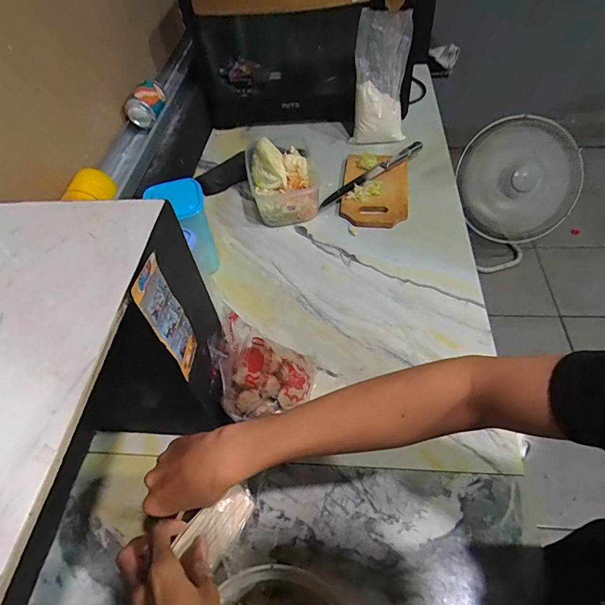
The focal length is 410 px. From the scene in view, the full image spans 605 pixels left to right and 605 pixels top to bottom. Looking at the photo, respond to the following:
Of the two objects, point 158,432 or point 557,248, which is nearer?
point 158,432

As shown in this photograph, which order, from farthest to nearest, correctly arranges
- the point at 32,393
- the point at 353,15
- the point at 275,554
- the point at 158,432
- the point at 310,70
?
the point at 310,70, the point at 353,15, the point at 158,432, the point at 275,554, the point at 32,393

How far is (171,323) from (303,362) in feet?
0.753

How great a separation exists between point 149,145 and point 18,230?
0.507 metres

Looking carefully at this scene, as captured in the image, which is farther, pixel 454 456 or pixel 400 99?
pixel 400 99

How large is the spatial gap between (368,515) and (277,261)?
45.2cm

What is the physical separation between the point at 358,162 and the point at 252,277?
358 mm

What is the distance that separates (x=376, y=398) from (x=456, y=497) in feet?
0.797

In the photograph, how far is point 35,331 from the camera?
31.8 cm

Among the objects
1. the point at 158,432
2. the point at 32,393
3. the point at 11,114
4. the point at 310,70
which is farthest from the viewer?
the point at 310,70

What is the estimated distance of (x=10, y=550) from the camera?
8.91 inches

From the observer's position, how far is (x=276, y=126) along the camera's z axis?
104.8 cm

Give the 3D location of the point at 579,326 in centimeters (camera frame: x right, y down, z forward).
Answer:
(105.6, 9.3, 157.8)

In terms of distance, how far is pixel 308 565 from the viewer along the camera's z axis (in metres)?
0.476

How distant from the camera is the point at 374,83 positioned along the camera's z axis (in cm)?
89.5

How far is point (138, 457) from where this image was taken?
1.876 feet

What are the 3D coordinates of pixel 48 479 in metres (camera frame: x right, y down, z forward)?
(-0.157, 0.109, 0.251)

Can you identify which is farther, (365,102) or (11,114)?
(365,102)

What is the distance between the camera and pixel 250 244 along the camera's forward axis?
810 mm

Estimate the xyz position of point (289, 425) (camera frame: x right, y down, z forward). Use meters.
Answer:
(-0.012, 0.113, 0.375)

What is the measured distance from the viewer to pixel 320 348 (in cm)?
65.6

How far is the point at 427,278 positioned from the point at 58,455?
60.4 cm

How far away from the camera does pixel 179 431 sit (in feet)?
1.889
